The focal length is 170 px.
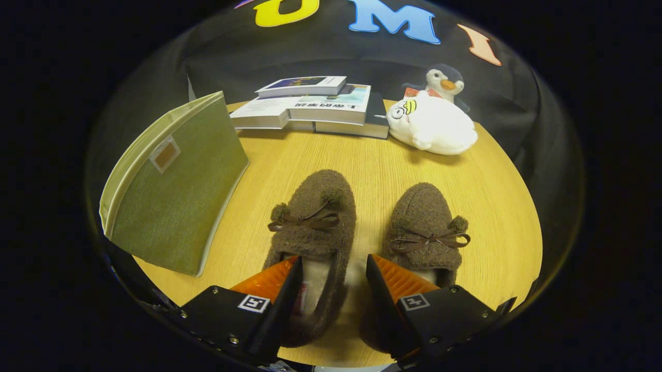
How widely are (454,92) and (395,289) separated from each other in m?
0.481

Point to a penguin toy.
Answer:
(445, 80)

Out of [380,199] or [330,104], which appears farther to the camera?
[330,104]

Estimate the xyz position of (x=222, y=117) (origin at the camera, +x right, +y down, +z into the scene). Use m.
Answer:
(-0.172, -0.131, 0.191)

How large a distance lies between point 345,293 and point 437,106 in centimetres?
39.3

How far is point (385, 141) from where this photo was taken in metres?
0.332

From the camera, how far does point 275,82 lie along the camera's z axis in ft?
1.344

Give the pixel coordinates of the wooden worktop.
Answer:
(496, 207)

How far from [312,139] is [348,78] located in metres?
0.448

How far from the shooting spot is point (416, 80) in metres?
0.469

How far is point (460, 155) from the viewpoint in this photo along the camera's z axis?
307mm

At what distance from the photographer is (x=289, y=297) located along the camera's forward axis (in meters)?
0.088

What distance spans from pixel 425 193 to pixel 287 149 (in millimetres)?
272

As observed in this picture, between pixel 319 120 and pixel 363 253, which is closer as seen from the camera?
pixel 363 253

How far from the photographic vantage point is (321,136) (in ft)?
1.136

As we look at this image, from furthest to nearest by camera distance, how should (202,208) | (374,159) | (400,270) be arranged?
(374,159) → (202,208) → (400,270)

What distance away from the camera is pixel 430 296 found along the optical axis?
6.2cm

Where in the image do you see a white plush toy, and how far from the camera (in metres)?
(432, 124), 0.253 metres

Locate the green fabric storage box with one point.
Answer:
(176, 196)

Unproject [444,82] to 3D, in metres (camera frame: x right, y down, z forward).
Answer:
(0.261, -0.302, 0.255)

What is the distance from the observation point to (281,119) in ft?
0.982
